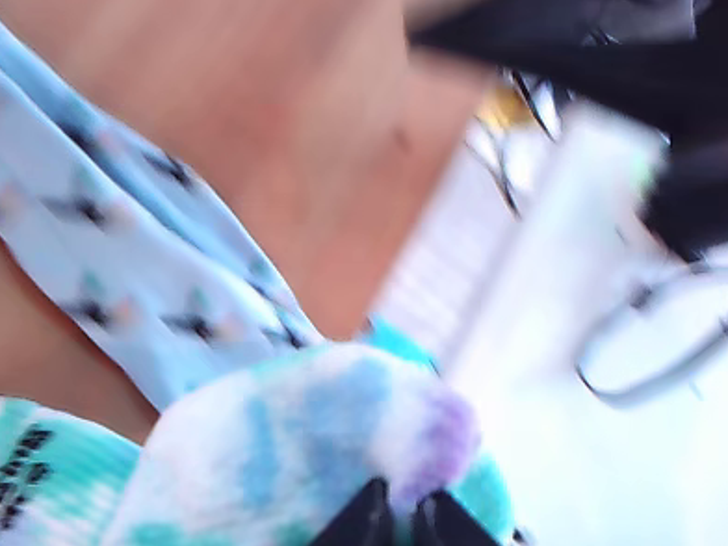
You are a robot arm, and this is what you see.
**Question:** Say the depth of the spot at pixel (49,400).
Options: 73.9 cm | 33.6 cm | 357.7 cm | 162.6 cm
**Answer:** 33.6 cm

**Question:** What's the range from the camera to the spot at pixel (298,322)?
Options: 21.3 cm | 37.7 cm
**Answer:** 37.7 cm

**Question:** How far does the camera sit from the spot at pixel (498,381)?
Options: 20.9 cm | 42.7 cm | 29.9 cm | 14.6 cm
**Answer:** 42.7 cm

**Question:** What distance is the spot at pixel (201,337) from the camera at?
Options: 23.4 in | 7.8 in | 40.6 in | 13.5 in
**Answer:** 13.5 in

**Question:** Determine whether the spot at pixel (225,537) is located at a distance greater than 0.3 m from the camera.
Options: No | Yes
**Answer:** No

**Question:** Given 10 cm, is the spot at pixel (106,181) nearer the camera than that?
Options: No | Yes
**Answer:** No

